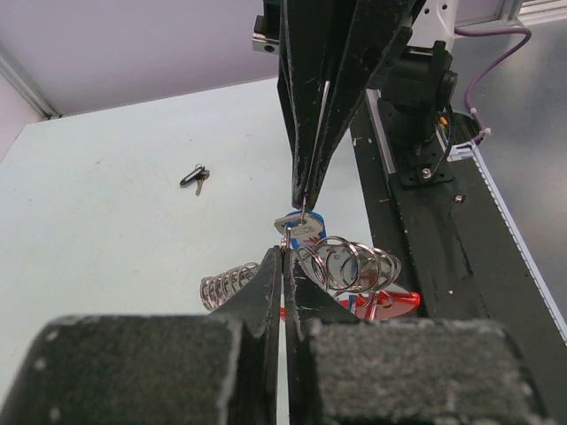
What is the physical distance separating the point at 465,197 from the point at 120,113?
26.56 inches

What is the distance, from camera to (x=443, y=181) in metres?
0.46

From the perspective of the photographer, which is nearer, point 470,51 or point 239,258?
point 239,258

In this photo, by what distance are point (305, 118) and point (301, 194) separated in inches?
1.55

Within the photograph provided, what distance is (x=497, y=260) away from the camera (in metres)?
0.39

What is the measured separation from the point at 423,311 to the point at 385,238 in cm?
10.3

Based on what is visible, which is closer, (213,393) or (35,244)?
(213,393)

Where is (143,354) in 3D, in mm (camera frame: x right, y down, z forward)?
(-14, 13, 32)

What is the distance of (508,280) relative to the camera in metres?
0.37

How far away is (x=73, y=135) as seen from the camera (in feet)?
2.32

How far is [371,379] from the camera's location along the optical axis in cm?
3.1

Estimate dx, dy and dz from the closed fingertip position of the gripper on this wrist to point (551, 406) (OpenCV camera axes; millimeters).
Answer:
(233, 150, 151)

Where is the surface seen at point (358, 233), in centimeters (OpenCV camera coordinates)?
(9.3, 2.4, 45.0)

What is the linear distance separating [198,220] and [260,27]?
35.6cm

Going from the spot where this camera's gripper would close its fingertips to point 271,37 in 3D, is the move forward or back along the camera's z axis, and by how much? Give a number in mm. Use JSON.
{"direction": "forward", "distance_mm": 44}

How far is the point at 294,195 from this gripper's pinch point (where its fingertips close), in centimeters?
4.2

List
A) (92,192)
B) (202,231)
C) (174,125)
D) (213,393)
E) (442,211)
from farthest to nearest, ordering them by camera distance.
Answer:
(174,125) → (92,192) → (202,231) → (442,211) → (213,393)

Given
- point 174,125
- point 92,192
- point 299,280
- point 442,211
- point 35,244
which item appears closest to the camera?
point 299,280

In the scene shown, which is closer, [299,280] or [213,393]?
[213,393]

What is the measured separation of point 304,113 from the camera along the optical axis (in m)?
0.15

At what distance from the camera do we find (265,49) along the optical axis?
0.20m

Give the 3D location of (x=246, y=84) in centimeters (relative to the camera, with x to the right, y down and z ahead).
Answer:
(-8.1, -26.6, 70.2)

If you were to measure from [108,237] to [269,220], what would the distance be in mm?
252

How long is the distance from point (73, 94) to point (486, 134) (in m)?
0.86

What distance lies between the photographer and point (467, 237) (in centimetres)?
41.1

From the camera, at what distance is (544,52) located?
1.927 ft

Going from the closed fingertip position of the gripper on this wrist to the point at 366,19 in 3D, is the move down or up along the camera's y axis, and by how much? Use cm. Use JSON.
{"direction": "up", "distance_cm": 9.2}
